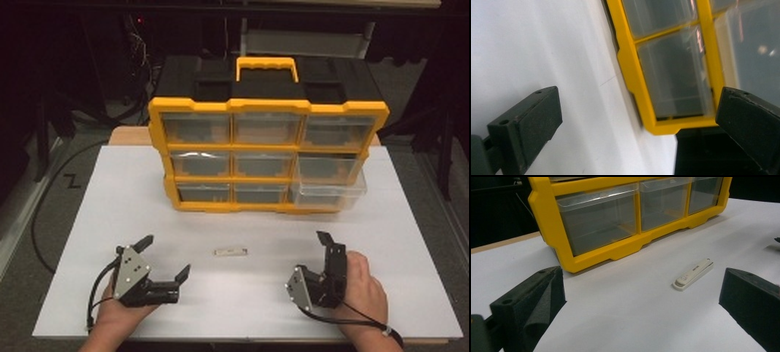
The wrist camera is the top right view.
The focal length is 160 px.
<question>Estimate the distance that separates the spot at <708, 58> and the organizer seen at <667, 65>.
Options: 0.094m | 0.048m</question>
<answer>0.048m</answer>
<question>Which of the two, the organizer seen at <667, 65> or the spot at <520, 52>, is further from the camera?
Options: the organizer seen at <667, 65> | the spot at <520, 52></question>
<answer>the organizer seen at <667, 65></answer>
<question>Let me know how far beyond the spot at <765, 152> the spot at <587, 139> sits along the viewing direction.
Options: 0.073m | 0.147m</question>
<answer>0.073m</answer>
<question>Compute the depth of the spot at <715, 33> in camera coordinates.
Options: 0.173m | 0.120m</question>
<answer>0.173m</answer>
